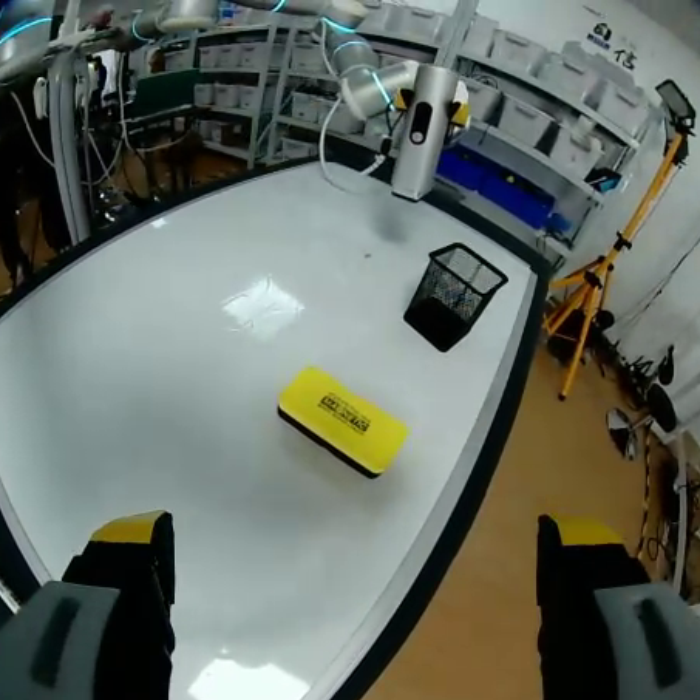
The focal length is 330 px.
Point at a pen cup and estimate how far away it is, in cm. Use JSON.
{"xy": [455, 295], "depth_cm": 33.0}
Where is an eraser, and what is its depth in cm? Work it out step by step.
Location: (342, 421)
Edges: (288, 385), (396, 457)
Apparent size = sqrt((396 - 288)**2 + (457 - 385)**2) = 130 px
Real size ~ 10.9 cm
Depth = focal length * real size / apparent size = 330 * 10.9 / 130 = 27.7 cm
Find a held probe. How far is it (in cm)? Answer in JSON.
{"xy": [416, 146], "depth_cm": 30.9}
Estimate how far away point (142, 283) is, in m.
0.335
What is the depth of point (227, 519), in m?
0.221
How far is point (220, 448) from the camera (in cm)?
25.2
